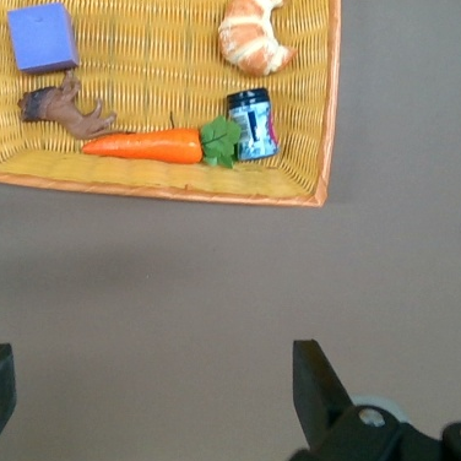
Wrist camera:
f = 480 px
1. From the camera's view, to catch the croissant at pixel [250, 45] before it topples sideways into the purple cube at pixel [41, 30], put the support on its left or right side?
left
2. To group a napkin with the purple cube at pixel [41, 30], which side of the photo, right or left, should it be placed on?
left
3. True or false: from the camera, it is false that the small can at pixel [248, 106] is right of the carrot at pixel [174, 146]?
false
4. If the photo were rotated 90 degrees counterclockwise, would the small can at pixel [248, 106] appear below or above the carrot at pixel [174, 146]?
above
